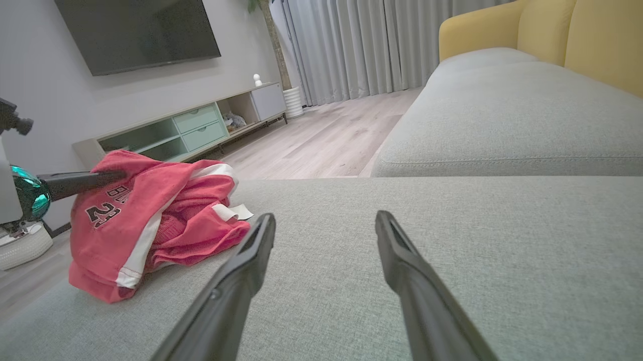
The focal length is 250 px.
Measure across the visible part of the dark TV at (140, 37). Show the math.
Physical span ≈ 117.3 cm
Edge pixels: (73, 37), (214, 37)
Span in pixels = 214 - 73 = 141 px
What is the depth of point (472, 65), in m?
1.34
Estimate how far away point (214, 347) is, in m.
0.06
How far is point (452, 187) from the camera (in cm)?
30.3
